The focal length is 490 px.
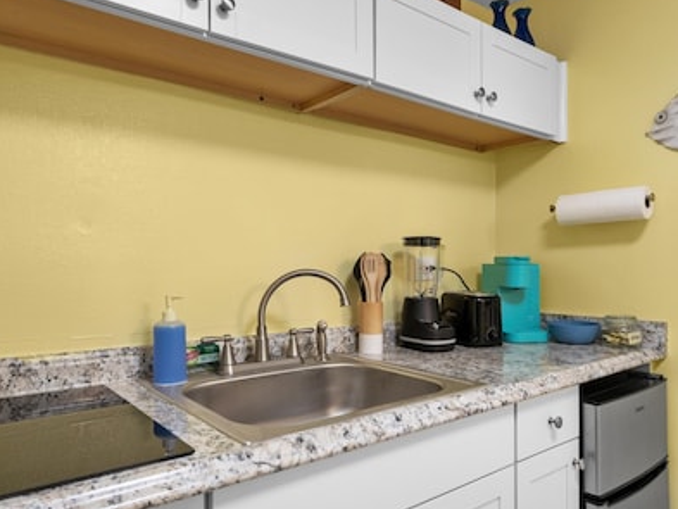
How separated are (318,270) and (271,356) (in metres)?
0.30

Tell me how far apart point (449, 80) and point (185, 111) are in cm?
81

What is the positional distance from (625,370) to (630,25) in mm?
1239

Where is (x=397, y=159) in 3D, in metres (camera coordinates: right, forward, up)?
(0.22, 1.86, 0.36)

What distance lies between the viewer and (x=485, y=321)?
5.60 feet

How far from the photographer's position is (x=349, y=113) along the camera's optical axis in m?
1.66

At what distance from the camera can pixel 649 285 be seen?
1.75 metres

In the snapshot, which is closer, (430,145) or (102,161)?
(102,161)

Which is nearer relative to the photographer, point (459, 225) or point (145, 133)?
point (145, 133)

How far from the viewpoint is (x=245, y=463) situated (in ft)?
2.41

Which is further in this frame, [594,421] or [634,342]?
[634,342]

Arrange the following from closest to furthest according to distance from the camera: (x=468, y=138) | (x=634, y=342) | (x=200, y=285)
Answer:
(x=200, y=285)
(x=634, y=342)
(x=468, y=138)

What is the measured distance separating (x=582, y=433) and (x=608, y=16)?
1.52 meters

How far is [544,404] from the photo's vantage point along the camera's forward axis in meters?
1.29

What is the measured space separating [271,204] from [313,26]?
52 cm

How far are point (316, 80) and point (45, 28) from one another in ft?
2.14

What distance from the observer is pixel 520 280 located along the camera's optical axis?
184cm

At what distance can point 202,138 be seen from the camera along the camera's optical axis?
4.48ft

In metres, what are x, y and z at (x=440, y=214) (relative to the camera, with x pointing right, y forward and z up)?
(0.41, 2.00, 0.16)

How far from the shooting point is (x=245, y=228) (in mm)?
1437

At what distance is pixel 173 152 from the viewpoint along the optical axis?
1.31 meters

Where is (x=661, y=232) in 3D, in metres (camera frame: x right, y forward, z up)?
(1.12, 1.72, 0.08)

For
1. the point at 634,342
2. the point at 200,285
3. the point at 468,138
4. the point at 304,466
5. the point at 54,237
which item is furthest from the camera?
the point at 468,138
